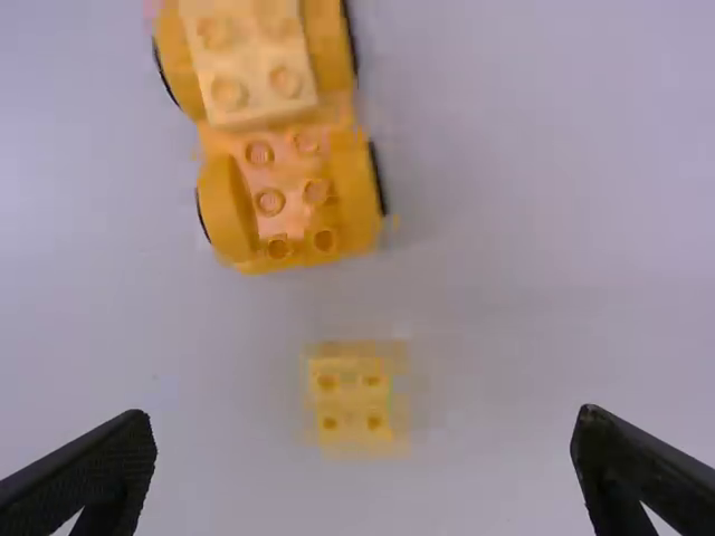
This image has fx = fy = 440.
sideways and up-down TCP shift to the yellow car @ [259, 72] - Left 1.0 inches / up 2.8 inches.
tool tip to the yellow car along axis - 2.1 inches.
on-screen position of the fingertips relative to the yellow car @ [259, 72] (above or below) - Below.
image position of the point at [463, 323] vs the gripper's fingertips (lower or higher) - Higher.
